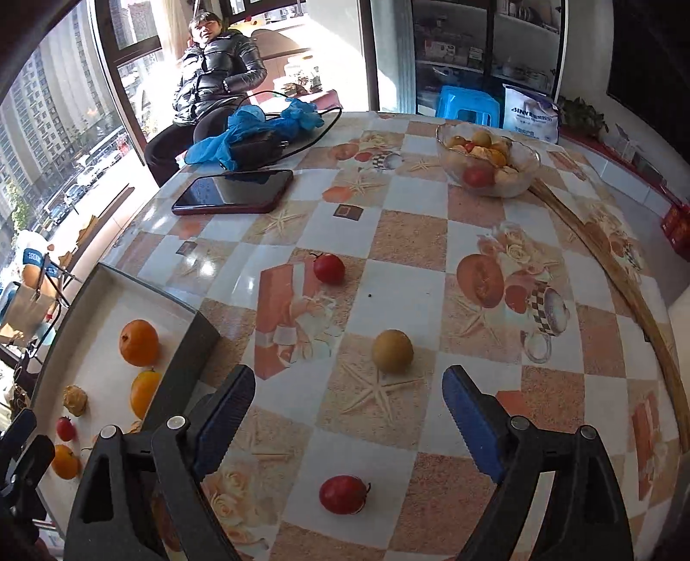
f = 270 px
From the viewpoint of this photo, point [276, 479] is 5.0 inches away.
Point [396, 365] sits 5.7 inches from the camera.
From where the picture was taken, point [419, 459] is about 5.0 inches away.
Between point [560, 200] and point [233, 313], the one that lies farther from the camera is point [560, 200].
